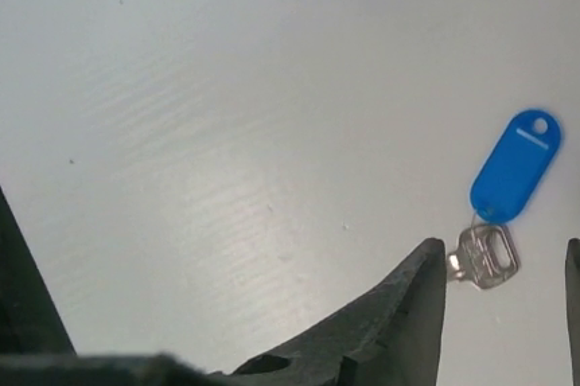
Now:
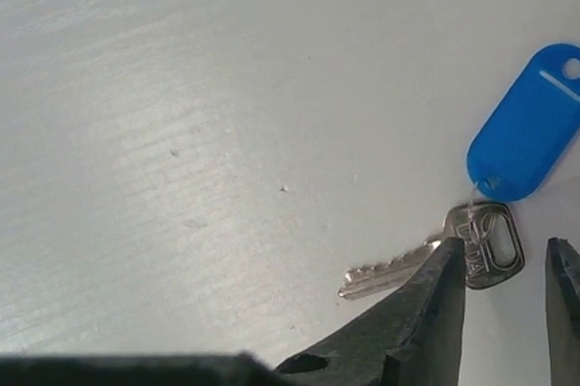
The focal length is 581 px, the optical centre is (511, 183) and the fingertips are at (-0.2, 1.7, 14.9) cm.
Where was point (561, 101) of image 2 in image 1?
[534, 149]
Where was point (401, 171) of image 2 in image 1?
[425, 207]
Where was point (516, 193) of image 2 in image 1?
[506, 217]
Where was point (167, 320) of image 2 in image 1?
[272, 326]
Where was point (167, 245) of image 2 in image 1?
[269, 273]
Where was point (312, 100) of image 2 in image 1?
[360, 164]
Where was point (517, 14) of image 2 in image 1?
[498, 93]
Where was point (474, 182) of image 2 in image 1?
[475, 211]
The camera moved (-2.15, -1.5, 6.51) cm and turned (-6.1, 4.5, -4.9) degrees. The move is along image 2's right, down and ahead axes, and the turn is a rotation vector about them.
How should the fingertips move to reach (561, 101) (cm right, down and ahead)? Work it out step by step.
In image 1: (534, 149)
Lens distortion: small
Corrected for the turn = (534, 149) rotated by (6.1, -4.5, 4.9) degrees = (494, 87)
Disparity in x = 494 - 561 = -67 px
Pixels from centre = 494 - 511 = -17 px
Depth = (focal length · move right - pixels from centre · move ahead) / disparity = (581 · (-2.15) - (-17) · 6.51) / (-67) = (-1249.15 - (-110.67)) / (-67) = -1138.48 / (-67) = 17.0 cm
Right of the camera = (x - centre x) · depth / focal length = (561 - 511) · 17.0 / 581 = 1.5 cm
Down from the camera = (y - centre y) · depth / focal length = (101 - 183) · 17.0 / 581 = -2.4 cm
Offset = (right, down, depth) - fingertips = (1.5, -2.4, 17.0) - (-0.2, 1.7, 14.9) = (1.7, -4.1, 2.1) cm
If I closed now, would that point be between the fingertips? no
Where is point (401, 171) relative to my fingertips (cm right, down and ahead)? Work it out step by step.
In image 1: (425, 207)
Lens distortion: small
Corrected for the turn = (425, 207) rotated by (6.1, -4.5, 4.9) degrees = (378, 135)
Disparity in y = 135 - 171 = -36 px
Pixels from centre = 135 - 183 = -48 px
Depth = (focal length · move down - pixels from centre · move ahead) / disparity = (581 · (-1.5) - (-48) · 6.51) / (-36) = (-871.5 - (-312.48)) / (-36) = -559.02 / (-36) = 15.5 cm
Right of the camera = (x - centre x) · depth / focal length = (401 - 511) · 15.5 / 581 = -2.9 cm
Down from the camera = (y - centre y) · depth / focal length = (171 - 183) · 15.5 / 581 = -0.3 cm
Offset = (right, down, depth) - fingertips = (-2.9, -0.3, 15.5) - (-0.2, 1.7, 14.9) = (-2.7, -2.0, 0.6) cm
If I closed now, would that point be between the fingertips? no
